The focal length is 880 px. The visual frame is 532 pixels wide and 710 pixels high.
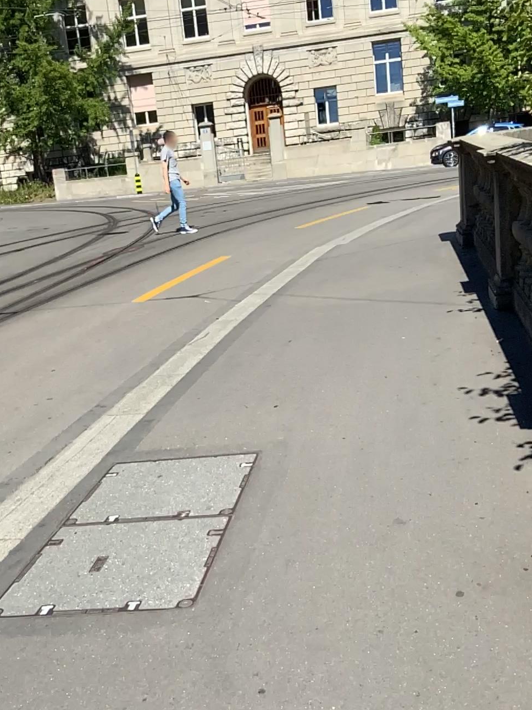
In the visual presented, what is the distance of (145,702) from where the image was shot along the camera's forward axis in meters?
2.24

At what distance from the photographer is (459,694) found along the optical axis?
6.92ft

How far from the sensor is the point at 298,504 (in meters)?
3.34

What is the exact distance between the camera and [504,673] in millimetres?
2165

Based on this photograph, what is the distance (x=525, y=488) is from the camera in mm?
3221

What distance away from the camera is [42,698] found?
231 centimetres

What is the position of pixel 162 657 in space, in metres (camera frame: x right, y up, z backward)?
(-0.29, -0.85, -2.44)

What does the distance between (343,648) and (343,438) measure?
5.42 ft

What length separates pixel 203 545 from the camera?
3.12m

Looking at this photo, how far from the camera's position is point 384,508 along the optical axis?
3.20 meters

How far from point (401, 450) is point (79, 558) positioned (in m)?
1.41

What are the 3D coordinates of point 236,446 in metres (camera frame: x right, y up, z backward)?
(-0.14, -0.42, -4.05)

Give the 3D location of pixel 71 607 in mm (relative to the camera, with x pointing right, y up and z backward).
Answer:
(-631, -820, -2813)

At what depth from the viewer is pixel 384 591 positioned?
263 centimetres
